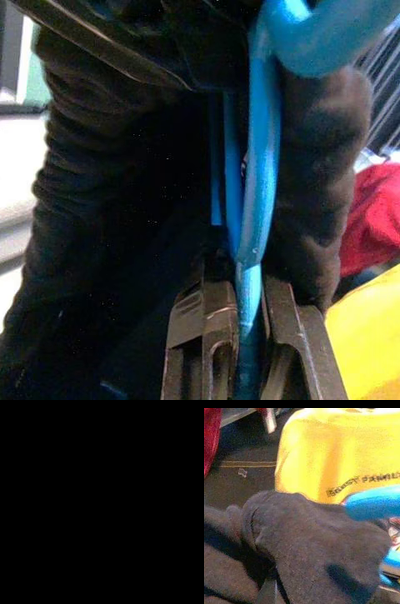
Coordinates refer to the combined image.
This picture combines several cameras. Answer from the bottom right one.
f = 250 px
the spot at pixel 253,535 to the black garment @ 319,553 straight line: 36 millimetres.
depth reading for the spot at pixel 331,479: 369 millimetres.
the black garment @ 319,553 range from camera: 75 millimetres.
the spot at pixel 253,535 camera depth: 100 millimetres.
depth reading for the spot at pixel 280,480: 345 millimetres.
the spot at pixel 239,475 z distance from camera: 1113 millimetres.
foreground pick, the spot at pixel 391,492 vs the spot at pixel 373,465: The spot at pixel 391,492.
